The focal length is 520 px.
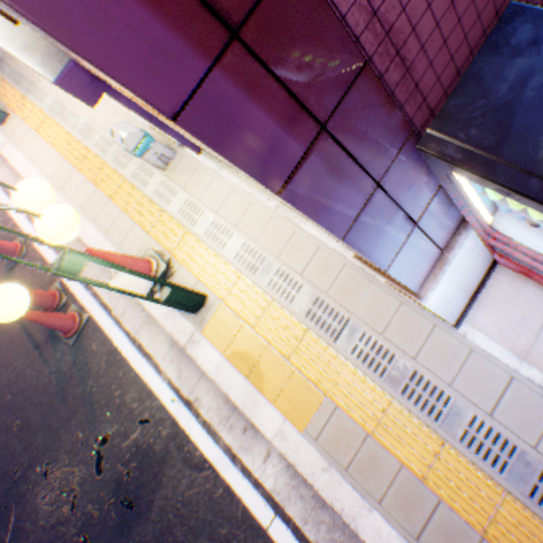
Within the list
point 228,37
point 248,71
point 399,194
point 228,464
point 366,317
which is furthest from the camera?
point 228,464

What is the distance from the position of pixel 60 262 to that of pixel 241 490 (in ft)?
8.36

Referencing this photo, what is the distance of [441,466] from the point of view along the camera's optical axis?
155 inches

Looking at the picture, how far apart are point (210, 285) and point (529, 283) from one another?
3131mm

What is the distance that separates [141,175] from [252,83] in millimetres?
5356

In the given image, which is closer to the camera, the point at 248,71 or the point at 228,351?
the point at 248,71

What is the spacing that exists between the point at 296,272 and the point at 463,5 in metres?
3.11

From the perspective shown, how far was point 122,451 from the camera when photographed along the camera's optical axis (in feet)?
19.5

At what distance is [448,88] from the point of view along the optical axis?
2.64m

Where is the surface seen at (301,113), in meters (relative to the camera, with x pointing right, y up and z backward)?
(0.11, 0.60, -1.87)

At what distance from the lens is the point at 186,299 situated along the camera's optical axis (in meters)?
5.36

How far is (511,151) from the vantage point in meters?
2.10

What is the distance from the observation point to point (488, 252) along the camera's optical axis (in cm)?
381

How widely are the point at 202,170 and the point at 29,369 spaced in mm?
3303

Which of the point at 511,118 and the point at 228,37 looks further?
the point at 511,118

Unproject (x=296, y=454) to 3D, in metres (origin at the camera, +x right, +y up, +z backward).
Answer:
(0.25, -1.47, -4.61)

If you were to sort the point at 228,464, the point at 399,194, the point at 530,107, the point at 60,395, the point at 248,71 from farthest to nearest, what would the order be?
the point at 60,395 → the point at 228,464 → the point at 399,194 → the point at 530,107 → the point at 248,71

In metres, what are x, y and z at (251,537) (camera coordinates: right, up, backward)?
(-0.12, -2.19, -4.90)

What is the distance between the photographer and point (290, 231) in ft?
17.2

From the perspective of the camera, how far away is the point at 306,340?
15.8 feet

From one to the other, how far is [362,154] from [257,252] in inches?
126

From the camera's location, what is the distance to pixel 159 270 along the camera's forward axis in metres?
5.88

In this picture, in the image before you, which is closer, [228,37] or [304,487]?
[228,37]
